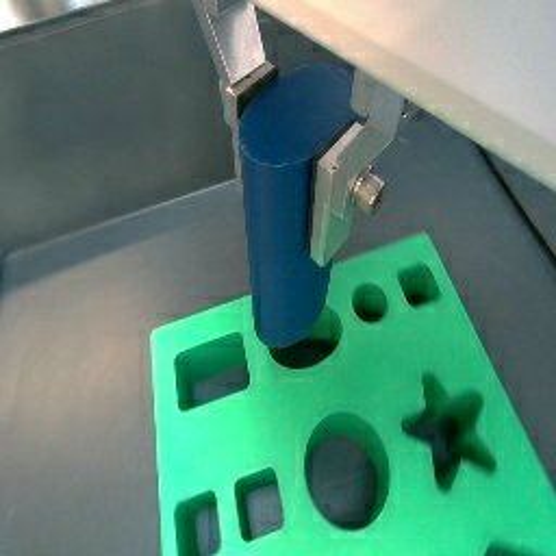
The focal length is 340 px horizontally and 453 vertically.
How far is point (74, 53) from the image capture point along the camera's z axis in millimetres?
290

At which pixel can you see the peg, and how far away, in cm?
[289,207], 12.0 cm

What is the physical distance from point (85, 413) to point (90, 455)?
2.8 centimetres

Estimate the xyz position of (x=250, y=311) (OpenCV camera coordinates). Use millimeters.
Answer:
(-16, 20, 261)

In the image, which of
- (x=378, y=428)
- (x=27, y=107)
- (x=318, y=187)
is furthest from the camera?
(x=27, y=107)

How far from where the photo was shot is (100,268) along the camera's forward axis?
0.355 m

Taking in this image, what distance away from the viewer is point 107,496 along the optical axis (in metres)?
0.263

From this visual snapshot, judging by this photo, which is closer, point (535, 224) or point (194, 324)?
point (194, 324)

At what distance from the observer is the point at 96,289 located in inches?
13.53

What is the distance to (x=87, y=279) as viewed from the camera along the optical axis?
35.0cm

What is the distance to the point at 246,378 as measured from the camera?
287 mm

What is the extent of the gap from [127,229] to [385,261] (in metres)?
0.273

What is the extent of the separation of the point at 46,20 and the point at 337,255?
0.299 m

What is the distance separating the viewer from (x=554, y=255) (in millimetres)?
314

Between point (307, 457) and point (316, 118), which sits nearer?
point (316, 118)

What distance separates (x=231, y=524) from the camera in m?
0.204

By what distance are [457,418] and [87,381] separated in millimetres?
309

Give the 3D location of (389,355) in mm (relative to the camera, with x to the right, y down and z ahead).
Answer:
(83, 41, 239)
